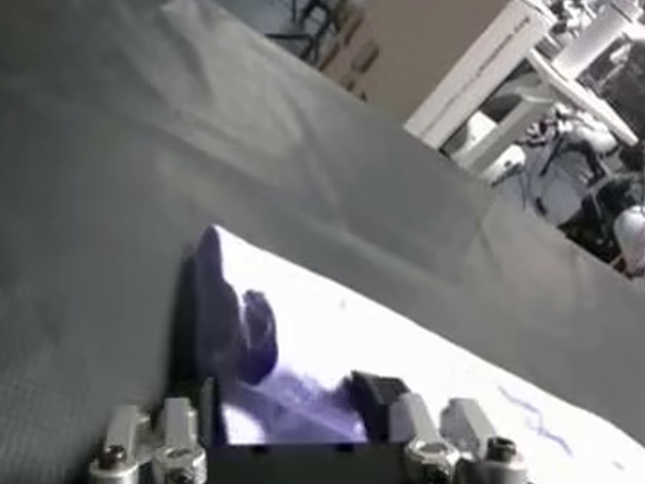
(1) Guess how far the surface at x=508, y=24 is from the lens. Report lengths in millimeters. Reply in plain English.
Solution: By my estimate, the surface at x=508, y=24 is 1188 mm from the camera.
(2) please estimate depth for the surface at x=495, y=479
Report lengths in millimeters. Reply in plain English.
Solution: By my estimate, the surface at x=495, y=479 is 154 mm from the camera.
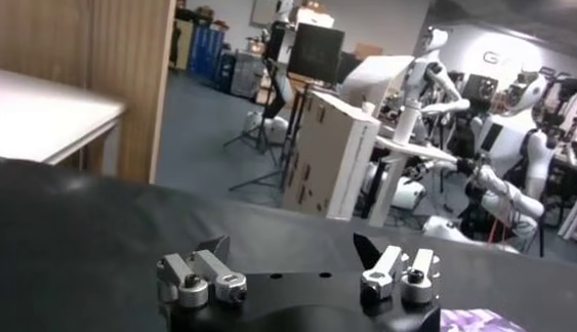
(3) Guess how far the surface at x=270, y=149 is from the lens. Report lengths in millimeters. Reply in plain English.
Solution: By my estimate, the surface at x=270, y=149 is 3541 mm from the camera.
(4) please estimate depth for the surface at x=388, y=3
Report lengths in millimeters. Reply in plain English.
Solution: By my estimate, the surface at x=388, y=3 is 6153 mm from the camera.
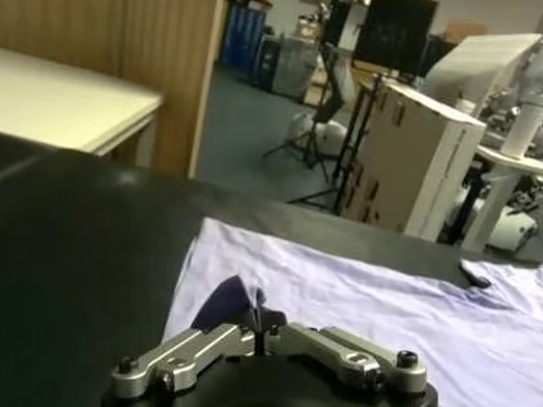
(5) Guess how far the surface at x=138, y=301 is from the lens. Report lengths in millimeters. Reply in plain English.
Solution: By my estimate, the surface at x=138, y=301 is 339 mm from the camera.
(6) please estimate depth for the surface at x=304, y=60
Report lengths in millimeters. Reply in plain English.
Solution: By my estimate, the surface at x=304, y=60 is 6007 mm from the camera.
